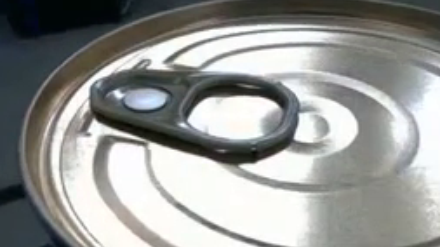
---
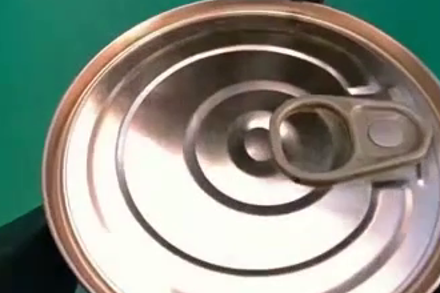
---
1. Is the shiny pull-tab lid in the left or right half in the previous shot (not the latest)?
left
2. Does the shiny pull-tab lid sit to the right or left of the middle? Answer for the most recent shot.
right
